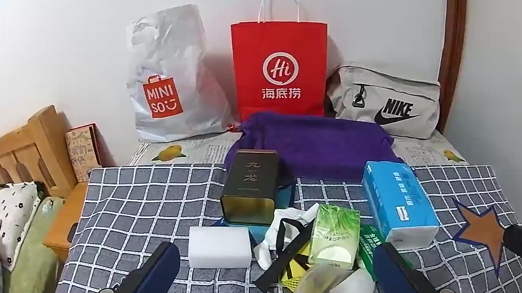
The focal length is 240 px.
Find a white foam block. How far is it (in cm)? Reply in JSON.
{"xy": [212, 246], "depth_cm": 28.3}
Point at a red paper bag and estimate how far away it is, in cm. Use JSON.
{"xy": [279, 58], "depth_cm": 50.9}
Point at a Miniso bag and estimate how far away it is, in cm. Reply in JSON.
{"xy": [178, 100], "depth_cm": 47.0}
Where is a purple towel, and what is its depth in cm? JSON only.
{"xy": [324, 148], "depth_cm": 52.4}
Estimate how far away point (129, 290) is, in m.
0.07
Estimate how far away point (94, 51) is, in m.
0.52
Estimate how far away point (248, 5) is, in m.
0.52
